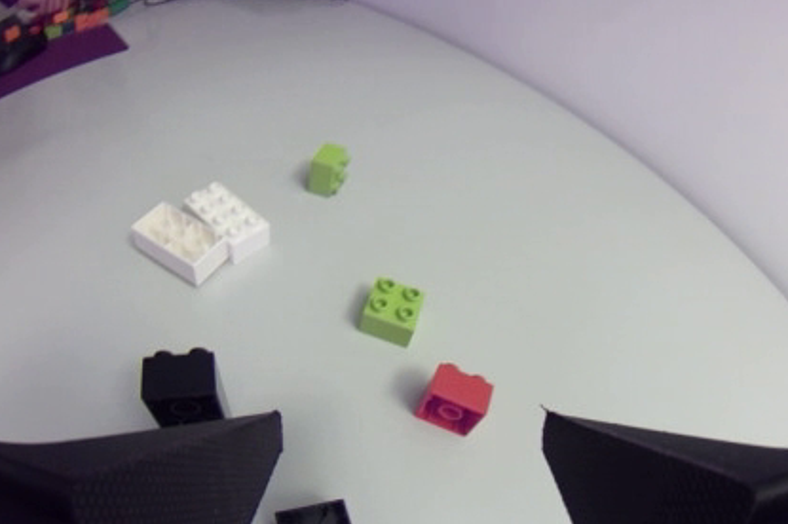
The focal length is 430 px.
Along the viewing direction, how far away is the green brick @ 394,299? About 25.8 centimeters from the camera.
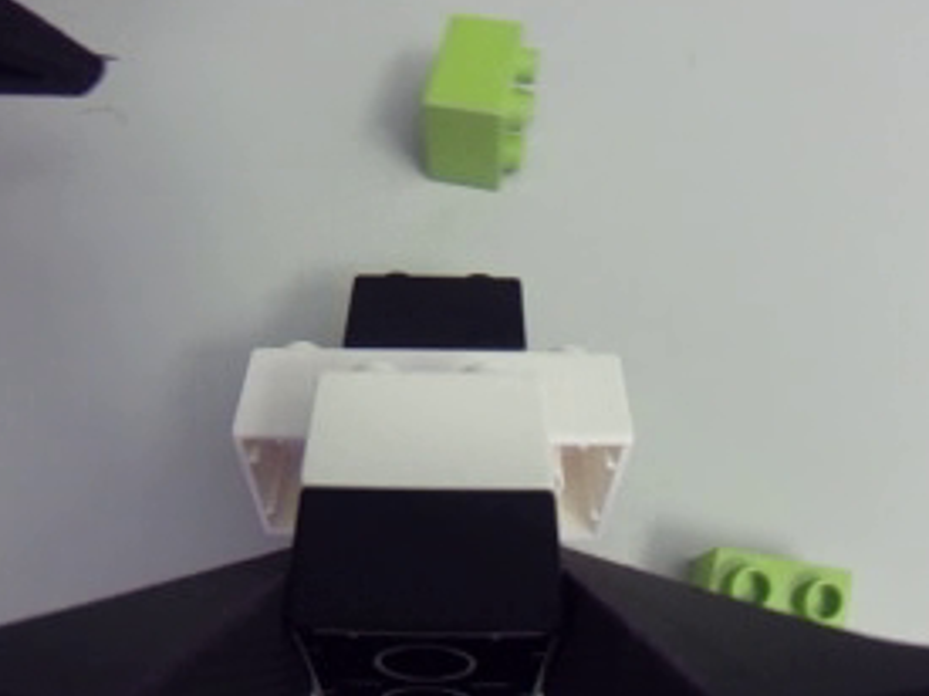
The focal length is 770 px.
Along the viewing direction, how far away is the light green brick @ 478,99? About 16.8 centimeters from the camera.
